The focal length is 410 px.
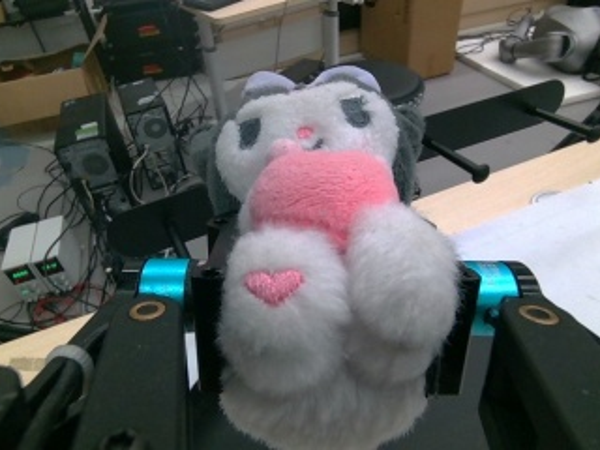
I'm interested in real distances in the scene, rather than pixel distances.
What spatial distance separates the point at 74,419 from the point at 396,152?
0.08 meters

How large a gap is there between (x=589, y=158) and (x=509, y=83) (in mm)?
1897

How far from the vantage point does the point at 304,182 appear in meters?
0.07

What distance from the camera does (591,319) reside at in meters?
0.34

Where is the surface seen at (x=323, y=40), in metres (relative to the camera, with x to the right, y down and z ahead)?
(0.103, -0.836, 1.845)

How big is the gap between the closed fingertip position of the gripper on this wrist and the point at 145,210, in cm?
8.6

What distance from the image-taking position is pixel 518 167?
53.0 cm

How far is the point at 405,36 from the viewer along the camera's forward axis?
2159 mm

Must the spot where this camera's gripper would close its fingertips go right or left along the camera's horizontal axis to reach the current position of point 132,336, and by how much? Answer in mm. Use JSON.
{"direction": "left", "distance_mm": 30}

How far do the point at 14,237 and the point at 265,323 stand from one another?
4.827ft

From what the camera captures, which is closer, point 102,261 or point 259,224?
point 259,224

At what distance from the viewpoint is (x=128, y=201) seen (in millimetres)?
1441

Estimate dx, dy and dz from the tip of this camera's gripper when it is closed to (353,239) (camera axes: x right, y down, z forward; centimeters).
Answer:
(0.5, -0.5, -4.7)

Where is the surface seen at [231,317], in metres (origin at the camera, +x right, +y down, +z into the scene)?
(-0.011, 0.015, 0.064)

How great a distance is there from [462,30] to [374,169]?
3.17 m

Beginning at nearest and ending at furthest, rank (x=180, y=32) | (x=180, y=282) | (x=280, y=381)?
(x=280, y=381)
(x=180, y=282)
(x=180, y=32)

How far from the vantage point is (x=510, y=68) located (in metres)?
2.26

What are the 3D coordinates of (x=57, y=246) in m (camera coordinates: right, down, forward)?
(-0.731, 0.065, 1.180)

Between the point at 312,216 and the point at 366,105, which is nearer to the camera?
the point at 312,216

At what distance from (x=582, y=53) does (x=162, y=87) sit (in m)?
2.25

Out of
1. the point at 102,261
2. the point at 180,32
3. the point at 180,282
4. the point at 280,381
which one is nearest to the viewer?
the point at 280,381

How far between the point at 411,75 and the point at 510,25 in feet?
6.92

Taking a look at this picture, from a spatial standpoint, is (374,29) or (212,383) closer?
(212,383)

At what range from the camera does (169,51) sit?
2.43 metres

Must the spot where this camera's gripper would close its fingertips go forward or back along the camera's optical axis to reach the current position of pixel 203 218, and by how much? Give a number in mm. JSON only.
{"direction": "forward", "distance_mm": 64}

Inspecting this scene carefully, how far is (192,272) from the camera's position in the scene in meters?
0.08

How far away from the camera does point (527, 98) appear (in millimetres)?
224
